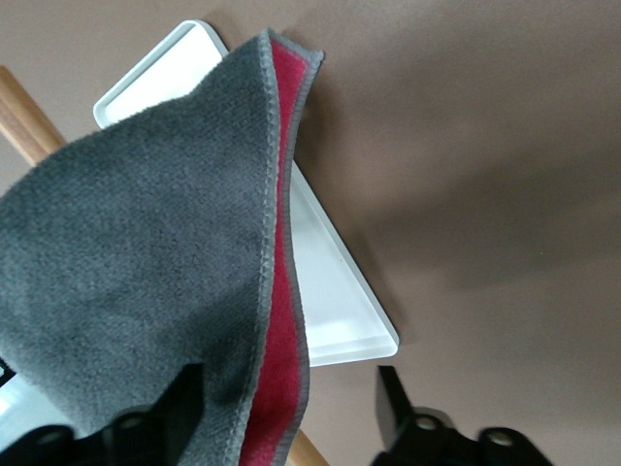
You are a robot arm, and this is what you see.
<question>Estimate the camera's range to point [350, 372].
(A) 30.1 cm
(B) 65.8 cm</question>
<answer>A</answer>
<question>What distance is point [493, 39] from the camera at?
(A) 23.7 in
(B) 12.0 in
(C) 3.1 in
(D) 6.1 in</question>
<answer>D</answer>
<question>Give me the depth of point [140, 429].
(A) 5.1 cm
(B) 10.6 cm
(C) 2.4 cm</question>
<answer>B</answer>
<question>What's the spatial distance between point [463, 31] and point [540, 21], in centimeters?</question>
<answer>2.9 cm</answer>
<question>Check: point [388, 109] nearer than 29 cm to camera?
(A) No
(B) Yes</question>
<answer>B</answer>
